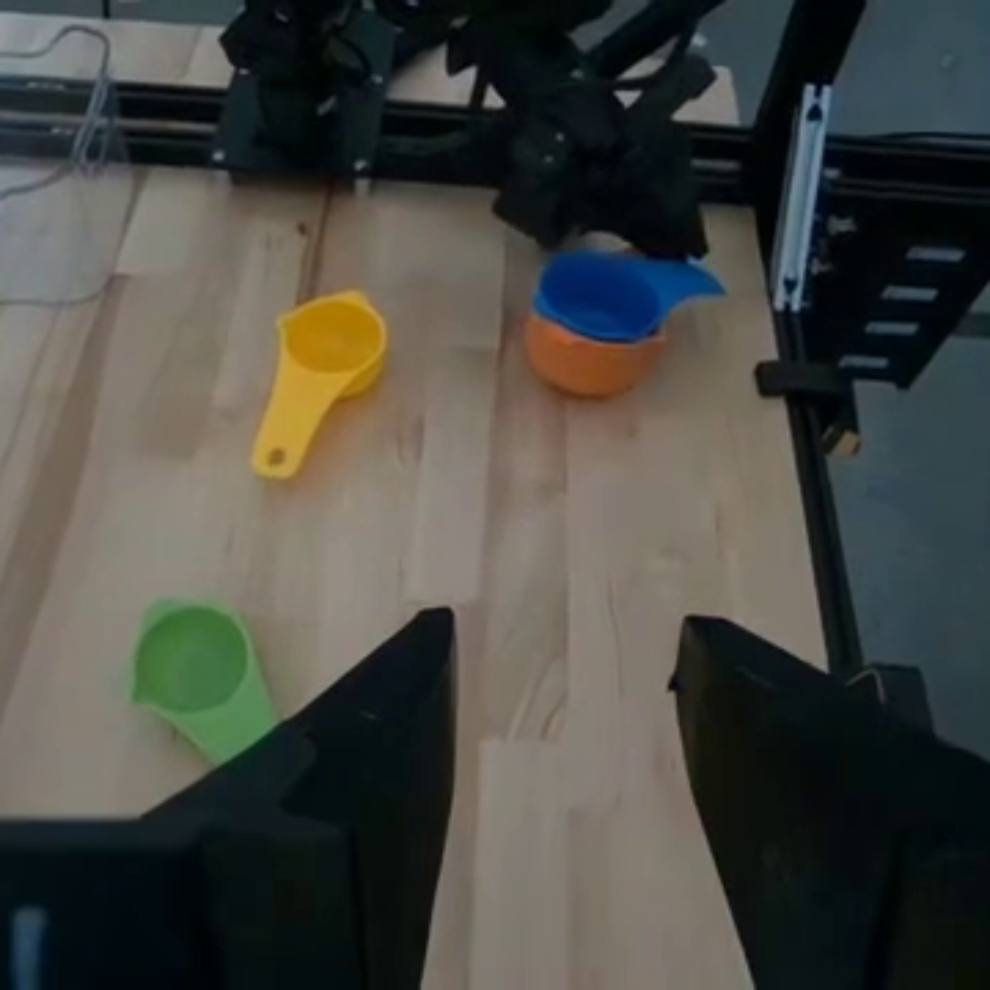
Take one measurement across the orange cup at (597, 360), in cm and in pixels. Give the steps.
True size ≈ 8.2 cm
Edges: (526, 351), (651, 368)
Apparent size = sqrt((651 - 526)^2 + (368 - 351)^2) = 126 px
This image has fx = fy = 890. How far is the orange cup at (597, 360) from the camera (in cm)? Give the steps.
Depth = focal length * true size / apparent size = 890 * 8.2 / 126 = 57.9 cm
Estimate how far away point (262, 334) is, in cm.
61.3
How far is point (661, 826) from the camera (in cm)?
45.9
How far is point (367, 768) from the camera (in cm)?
6.7
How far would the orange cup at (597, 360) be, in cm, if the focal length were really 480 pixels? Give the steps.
Depth = focal length * true size / apparent size = 480 * 8.2 / 126 = 31.2 cm
